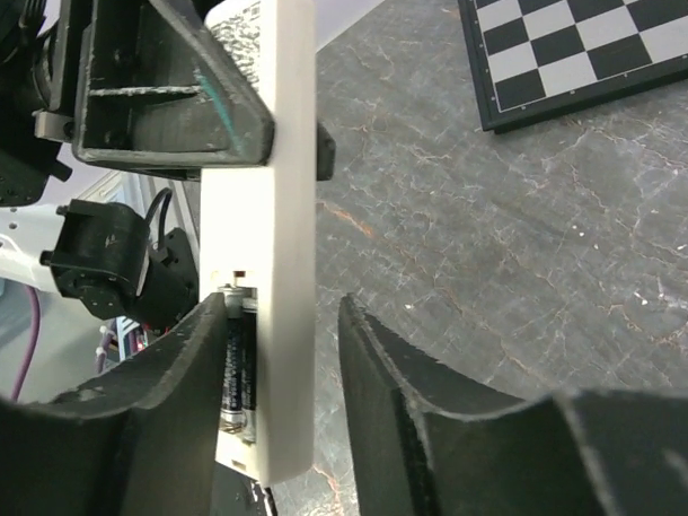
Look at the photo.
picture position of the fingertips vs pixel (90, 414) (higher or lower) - Higher.
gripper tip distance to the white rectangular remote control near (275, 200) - 3.2 cm.
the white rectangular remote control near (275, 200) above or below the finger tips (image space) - Above.
